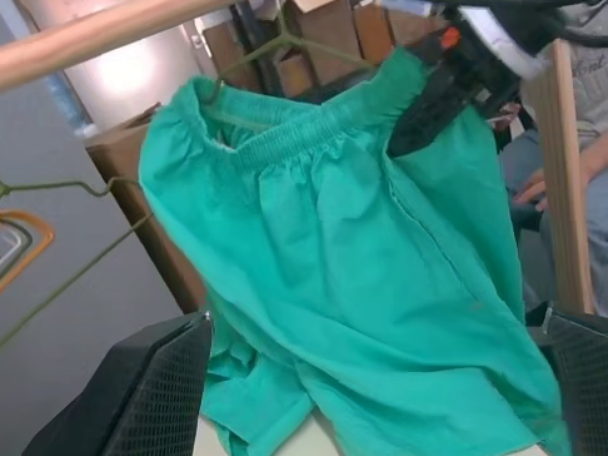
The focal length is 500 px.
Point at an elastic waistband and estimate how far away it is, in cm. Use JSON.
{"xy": [295, 127], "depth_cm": 35.1}
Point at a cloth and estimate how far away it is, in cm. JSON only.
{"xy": [359, 268], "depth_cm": 36.3}
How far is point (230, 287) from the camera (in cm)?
34.7
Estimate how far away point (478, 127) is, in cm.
32.3
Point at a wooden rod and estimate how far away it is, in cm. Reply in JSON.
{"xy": [551, 89], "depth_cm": 51.9}
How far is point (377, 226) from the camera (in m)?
0.361
